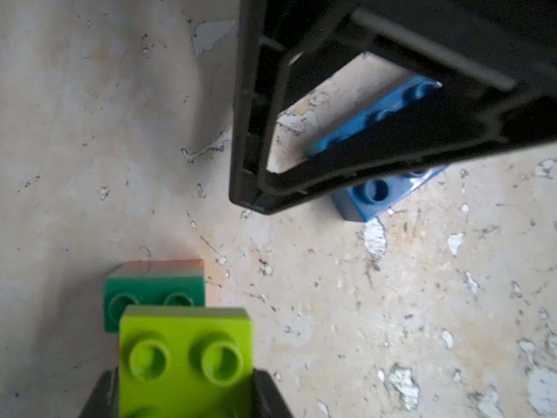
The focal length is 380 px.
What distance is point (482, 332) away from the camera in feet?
0.57

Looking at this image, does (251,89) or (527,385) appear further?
(527,385)

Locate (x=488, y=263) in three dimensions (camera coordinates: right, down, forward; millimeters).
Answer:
(79, 19, 175)

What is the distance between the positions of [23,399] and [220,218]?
10.6 cm

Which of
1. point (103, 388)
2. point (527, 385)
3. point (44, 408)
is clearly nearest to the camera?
point (103, 388)

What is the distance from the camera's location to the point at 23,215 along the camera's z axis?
0.466 ft

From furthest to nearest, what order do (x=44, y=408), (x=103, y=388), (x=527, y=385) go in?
(x=527, y=385)
(x=44, y=408)
(x=103, y=388)

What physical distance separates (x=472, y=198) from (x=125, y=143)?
14.2 cm

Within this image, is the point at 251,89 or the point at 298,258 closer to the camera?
the point at 251,89

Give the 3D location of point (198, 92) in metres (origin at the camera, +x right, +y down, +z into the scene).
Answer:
(-0.035, -0.046, 0.155)

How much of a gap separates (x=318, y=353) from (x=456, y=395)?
2.12 inches

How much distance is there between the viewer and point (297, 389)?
0.532 ft

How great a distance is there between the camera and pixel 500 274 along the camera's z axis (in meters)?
0.18

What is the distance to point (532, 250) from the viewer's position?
7.02 inches

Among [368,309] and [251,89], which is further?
[368,309]

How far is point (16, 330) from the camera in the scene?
142 millimetres

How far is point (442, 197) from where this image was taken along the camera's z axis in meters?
0.17

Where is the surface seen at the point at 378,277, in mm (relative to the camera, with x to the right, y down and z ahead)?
(37, 25, 168)

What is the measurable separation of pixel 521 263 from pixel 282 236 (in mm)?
93

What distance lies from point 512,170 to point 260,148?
0.12 meters

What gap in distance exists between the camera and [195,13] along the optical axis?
0.15 metres

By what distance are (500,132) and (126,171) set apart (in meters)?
0.12

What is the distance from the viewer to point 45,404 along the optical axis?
0.14 meters
